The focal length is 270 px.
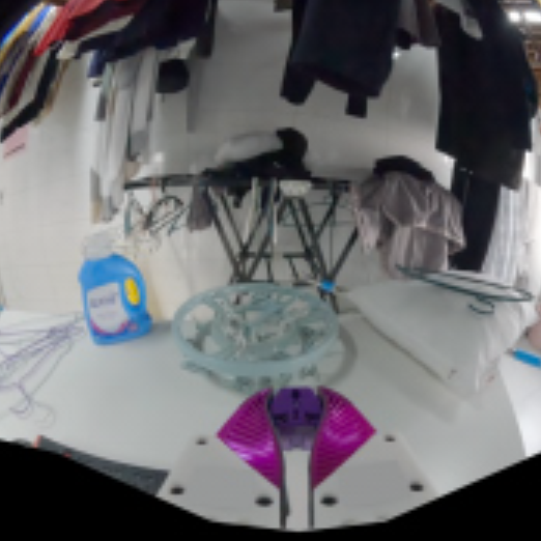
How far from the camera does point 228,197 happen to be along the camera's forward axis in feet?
4.779

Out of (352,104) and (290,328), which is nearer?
(290,328)

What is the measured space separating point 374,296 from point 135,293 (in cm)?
52.1

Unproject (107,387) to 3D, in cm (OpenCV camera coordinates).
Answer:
(-29.8, 19.9, 38.5)

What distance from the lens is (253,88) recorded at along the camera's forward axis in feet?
4.274

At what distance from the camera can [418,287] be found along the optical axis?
51.3 centimetres

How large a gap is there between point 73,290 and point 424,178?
7.570 feet

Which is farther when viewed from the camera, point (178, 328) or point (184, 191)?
point (184, 191)

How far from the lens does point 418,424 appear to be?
32.5 cm

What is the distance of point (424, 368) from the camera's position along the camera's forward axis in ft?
1.495

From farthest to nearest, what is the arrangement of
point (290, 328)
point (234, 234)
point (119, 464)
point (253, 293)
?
point (234, 234)
point (253, 293)
point (290, 328)
point (119, 464)

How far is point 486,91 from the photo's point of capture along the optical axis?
2.195ft

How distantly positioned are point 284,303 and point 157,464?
421 millimetres

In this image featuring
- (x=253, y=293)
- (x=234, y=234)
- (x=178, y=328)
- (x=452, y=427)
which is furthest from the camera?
(x=234, y=234)

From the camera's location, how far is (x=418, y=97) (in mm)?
1396

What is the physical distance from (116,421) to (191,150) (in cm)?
141.8

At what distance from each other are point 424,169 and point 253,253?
1.034 metres

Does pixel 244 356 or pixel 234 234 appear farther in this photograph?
pixel 234 234

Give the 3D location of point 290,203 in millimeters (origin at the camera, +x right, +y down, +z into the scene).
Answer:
(84, -292, 1160)

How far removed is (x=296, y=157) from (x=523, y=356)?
118.4 cm

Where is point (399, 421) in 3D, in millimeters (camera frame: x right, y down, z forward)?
(195, 233, 338)

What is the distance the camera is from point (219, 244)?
1.652 metres

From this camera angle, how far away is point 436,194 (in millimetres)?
1040
